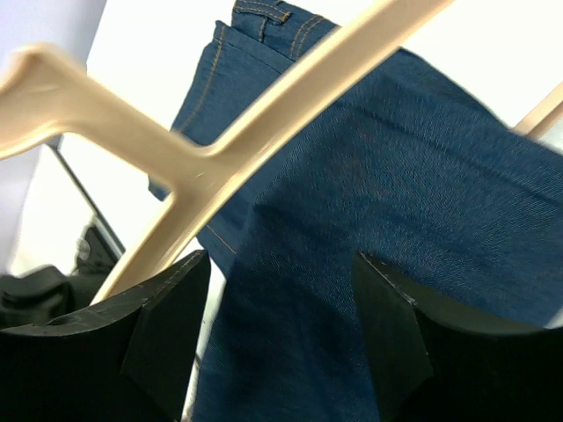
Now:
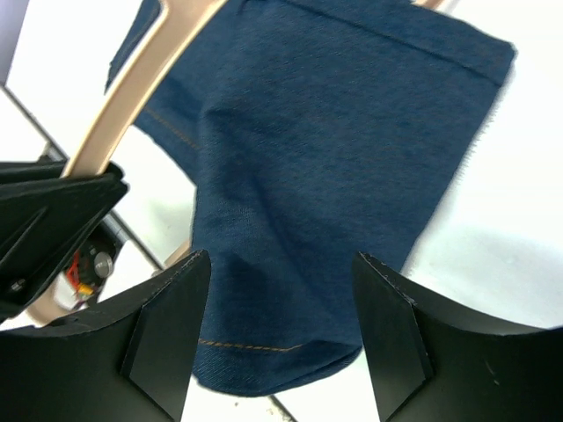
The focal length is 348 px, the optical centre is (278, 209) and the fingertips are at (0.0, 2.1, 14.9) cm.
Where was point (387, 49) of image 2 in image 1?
[474, 179]
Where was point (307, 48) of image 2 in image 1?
[377, 163]
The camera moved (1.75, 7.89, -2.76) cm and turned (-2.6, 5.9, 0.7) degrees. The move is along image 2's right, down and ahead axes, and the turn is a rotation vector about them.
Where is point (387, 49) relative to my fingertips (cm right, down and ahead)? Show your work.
Same point in image 1: (474, 179)
Lens distortion: small
Without the rotation = (474, 179) rotated by (2.6, -5.9, -0.7) degrees = (430, 163)
Parallax in y = 163 - 49 = 114 px
Pixels from centre = 163 - 209 = -46 px
Depth = (focal length * move down - pixels from centre * move ahead) / parallax = (348 * 7.89 - (-46) * (-2.76)) / 114 = (2745.72 - 126.96) / 114 = 2618.76 / 114 = 23.0 cm
Right of the camera ≈ 7.3 cm
Down from the camera ≈ -10.7 cm
From the fingertips = (right, down, depth) - fingertips = (7.3, -10.7, 23.0) - (0.0, 2.1, 14.9) = (7.3, -12.8, 8.1) cm
Between the fingers? no
